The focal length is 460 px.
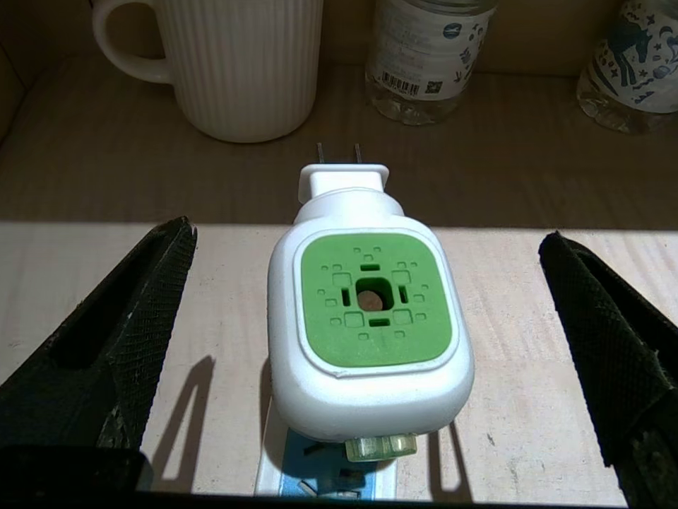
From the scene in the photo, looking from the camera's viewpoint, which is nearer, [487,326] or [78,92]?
[487,326]

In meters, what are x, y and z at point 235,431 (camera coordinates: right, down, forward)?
(-0.047, 0.080, 0.203)

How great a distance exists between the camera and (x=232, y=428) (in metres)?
0.203

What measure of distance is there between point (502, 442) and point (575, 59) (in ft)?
0.976

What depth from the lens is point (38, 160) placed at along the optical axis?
0.905 ft

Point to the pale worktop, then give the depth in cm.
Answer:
(527, 358), 23.3 cm

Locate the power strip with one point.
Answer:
(330, 481)

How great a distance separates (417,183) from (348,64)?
0.120m

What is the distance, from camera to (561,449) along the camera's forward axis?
211 mm

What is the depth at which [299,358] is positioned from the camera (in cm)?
10.7

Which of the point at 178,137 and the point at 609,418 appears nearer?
the point at 609,418

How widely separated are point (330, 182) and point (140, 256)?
67 mm

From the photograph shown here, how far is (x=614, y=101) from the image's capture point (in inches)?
12.60

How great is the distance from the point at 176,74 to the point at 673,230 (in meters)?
0.324

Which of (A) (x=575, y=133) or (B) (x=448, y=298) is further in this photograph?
(A) (x=575, y=133)

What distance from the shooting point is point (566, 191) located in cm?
29.9

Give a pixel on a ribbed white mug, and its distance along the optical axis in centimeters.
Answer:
(245, 63), 25.1 centimeters

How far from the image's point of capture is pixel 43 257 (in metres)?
0.241

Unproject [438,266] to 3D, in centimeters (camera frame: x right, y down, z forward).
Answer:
(2.6, 0.3, 12.1)

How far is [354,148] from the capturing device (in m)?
0.303
